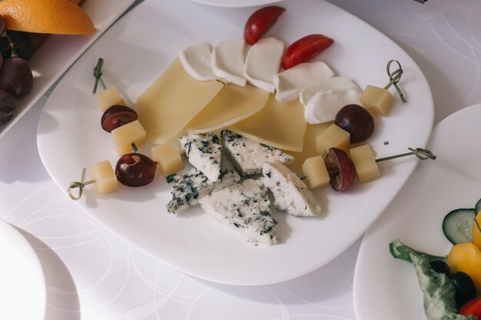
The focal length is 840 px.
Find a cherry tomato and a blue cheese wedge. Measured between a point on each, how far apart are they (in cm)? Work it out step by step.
Cherry tomato: at (305, 49), depth ≈ 60.9 cm
Blue cheese wedge: at (243, 210), depth ≈ 53.0 cm
Offset in the image plane ≈ 12.0 cm
Depth offset = 60.9 - 53.0 = 7.9 cm
Total distance = √(offset in the image plane² + depth offset²) = √(12.0² + 7.9²) = 14.4 cm
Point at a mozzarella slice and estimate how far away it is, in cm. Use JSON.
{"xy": [300, 79], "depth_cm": 60.5}
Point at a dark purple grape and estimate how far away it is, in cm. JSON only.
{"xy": [340, 169], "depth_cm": 53.5}
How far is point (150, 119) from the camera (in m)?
0.59
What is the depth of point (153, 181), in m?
0.56
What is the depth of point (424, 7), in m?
0.66
